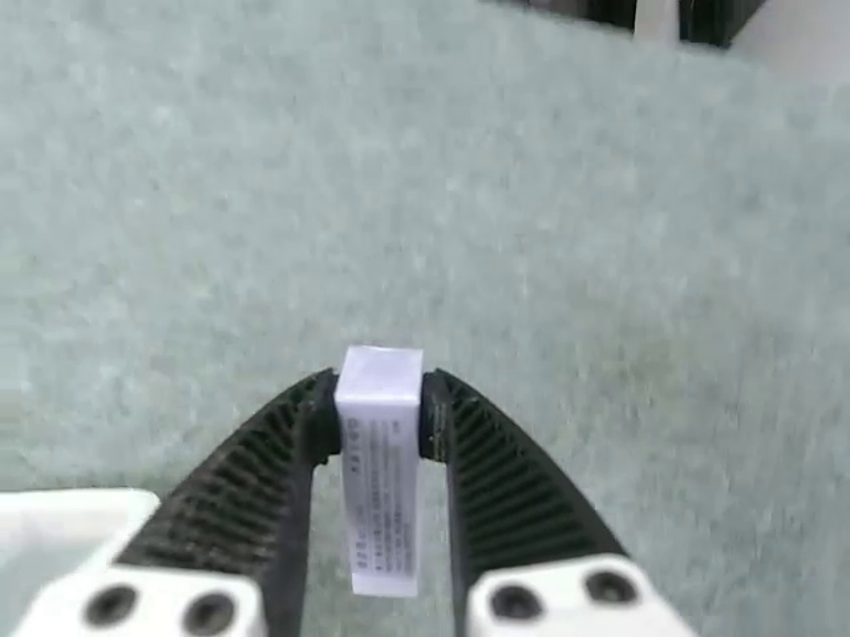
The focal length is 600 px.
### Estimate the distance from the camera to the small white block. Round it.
roughly 14 centimetres

